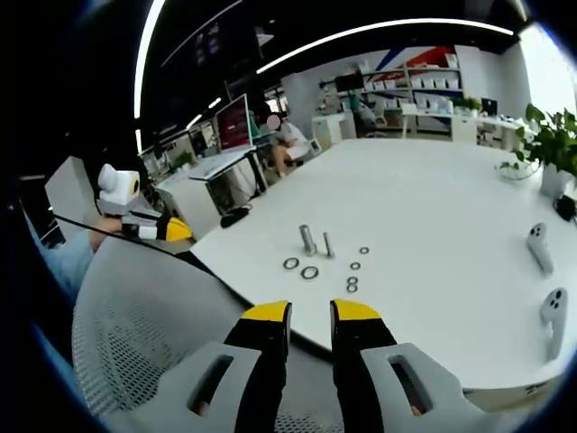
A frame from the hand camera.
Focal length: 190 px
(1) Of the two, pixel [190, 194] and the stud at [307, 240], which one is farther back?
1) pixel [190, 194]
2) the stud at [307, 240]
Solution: 1
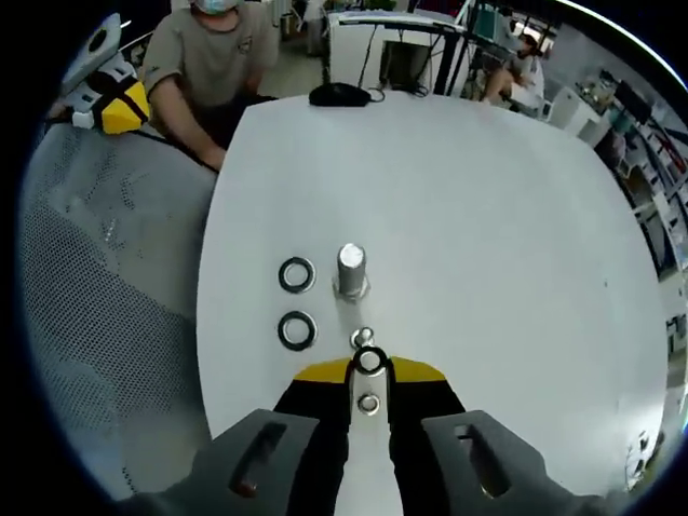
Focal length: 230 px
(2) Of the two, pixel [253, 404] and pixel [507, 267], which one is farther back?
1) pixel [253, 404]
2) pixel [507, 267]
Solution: 2
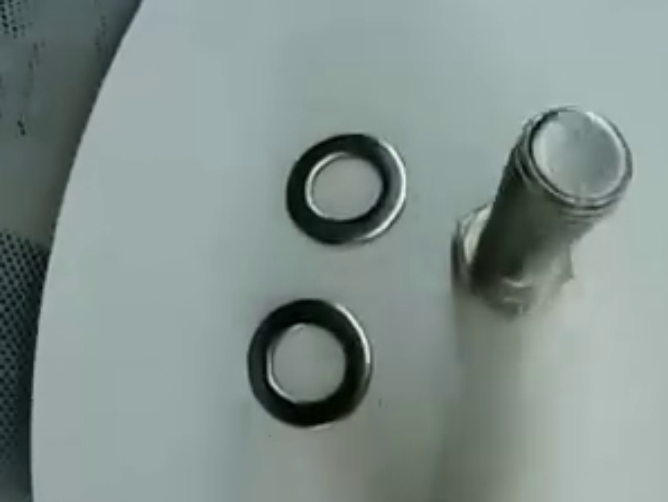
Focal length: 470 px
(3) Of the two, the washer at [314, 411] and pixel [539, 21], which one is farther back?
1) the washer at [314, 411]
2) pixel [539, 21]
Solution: 2
